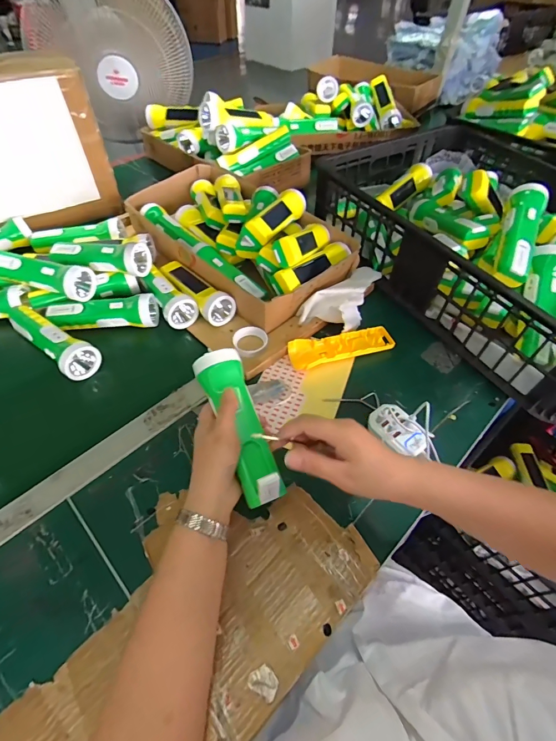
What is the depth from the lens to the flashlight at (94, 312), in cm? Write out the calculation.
Edges: (43, 314), (159, 310)
Physical size parallel to the image plane ≈ 18.4 cm
Apparent size = √((159 - 43)² + (314 - 310)²) = 116 px
Focal length ≈ 360 px
Distance = focal length · physical size / apparent size = 360 · 18.4 / 116 = 57.1 cm
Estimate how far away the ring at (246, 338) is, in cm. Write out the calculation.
Edges: (232, 341), (268, 341)
Physical size parallel to the image plane ≈ 5.6 cm
Apparent size = 268 - 232 = 36 px
Distance = focal length · physical size / apparent size = 360 · 5.6 / 36 = 56.0 cm
